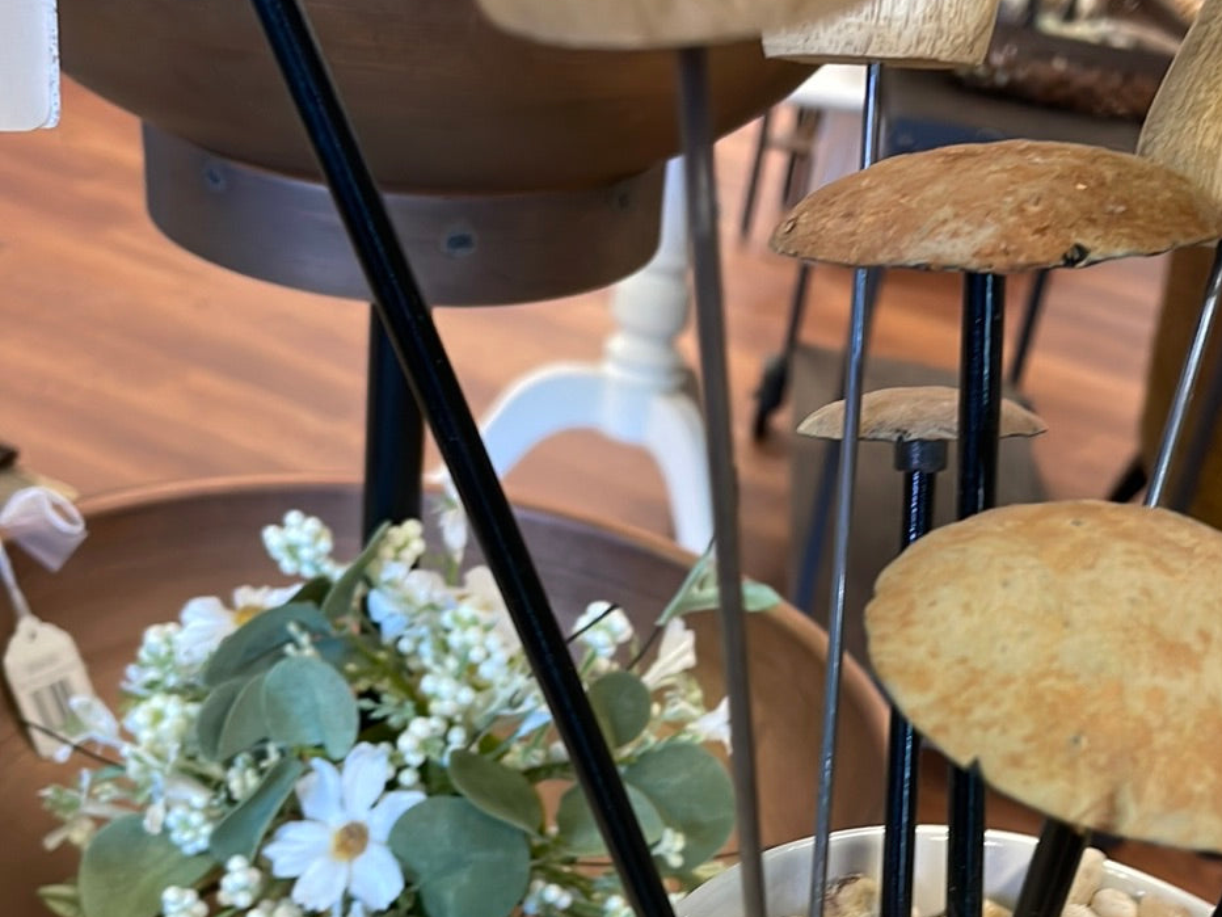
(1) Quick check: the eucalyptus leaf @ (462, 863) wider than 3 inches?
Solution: No
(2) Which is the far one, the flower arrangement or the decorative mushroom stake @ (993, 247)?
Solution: flower arrangement
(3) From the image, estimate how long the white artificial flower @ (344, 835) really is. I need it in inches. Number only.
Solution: 2.1
